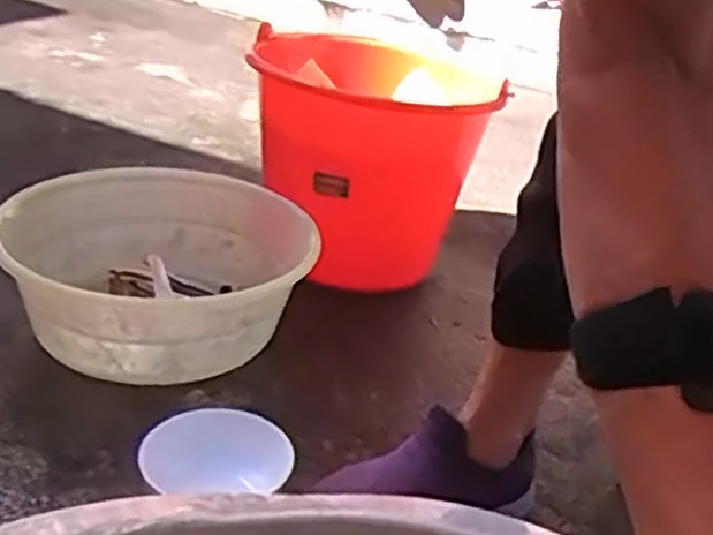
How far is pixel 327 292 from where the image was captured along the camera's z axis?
1018 mm

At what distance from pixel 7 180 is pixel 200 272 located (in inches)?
18.61

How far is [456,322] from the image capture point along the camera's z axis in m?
1.017

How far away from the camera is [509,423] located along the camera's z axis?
2.162ft

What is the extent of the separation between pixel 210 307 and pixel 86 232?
0.963 ft

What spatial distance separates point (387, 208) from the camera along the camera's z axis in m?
1.029

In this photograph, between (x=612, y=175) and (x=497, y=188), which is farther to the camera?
(x=497, y=188)

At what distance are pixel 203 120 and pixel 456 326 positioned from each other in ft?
2.810

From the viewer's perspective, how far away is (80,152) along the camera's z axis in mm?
1496

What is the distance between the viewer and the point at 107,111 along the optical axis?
1.656 metres

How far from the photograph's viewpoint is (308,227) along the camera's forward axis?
3.643 feet

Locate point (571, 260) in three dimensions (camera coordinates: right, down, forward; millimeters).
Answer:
(76, -3, 294)

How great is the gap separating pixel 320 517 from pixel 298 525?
1.2cm

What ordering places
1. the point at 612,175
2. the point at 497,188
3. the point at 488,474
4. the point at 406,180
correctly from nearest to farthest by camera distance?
the point at 612,175, the point at 488,474, the point at 406,180, the point at 497,188

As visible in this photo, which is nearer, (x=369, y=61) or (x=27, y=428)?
(x=27, y=428)

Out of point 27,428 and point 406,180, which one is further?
point 406,180

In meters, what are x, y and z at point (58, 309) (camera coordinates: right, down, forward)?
(-0.271, 0.037, 0.807)

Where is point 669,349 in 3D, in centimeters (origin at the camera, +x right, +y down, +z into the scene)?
(9.8, 2.6, 25.9)

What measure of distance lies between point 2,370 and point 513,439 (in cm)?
49.6

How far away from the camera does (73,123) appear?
1.565m

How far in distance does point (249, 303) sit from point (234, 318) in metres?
0.020

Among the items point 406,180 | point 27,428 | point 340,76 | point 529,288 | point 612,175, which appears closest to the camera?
point 612,175

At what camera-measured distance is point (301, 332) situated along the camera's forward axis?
0.955m
